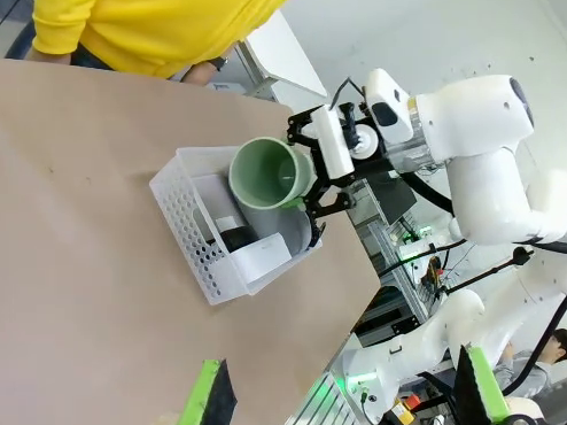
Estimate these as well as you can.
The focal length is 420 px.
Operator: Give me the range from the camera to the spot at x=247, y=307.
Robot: approx. 61.7 centimetres
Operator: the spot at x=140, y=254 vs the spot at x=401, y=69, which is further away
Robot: the spot at x=401, y=69
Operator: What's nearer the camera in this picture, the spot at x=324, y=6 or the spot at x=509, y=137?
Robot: the spot at x=509, y=137
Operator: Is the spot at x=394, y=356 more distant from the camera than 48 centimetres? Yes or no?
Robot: yes
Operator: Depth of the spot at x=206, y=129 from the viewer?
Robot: approx. 76.1 centimetres
